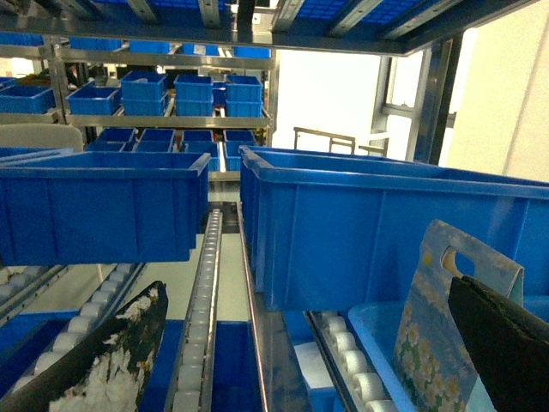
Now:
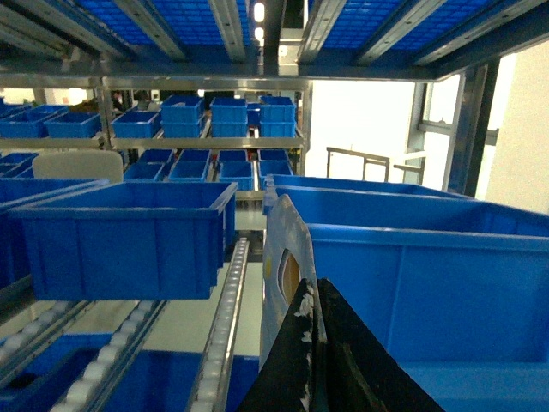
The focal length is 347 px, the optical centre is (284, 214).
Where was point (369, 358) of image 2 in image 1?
on the gripper
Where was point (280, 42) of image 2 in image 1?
[255, 9]
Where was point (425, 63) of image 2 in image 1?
[395, 36]
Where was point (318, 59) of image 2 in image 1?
[292, 28]
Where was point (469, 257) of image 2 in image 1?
[442, 202]
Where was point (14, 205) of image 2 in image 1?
out of view
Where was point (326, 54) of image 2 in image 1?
[300, 23]
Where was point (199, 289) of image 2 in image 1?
[179, 250]
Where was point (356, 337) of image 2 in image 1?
on the gripper
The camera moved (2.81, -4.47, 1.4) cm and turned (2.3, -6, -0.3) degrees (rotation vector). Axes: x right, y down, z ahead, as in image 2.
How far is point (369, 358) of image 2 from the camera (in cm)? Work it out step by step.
Same point in image 1: it moves with the camera, so can't triangulate
Estimated depth ~ 6.8 cm
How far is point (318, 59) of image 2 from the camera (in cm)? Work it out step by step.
Same point in image 1: (292, 28)
Lens distortion: small
With the camera's turn undone = (292, 28) rotated by (-2.3, 6, 0.3) degrees = (329, 44)
Disparity in y = 44 - 59 = -15 px
Pixels from centre = 44 - 214 = -170 px
Depth = (focal length * move down - pixels from centre * move ahead) / disparity = (347 * (-4.47) - (-170) * 1.4) / (-15) = (-1551.09 - (-238)) / (-15) = -1313.09 / (-15) = 87.5 cm
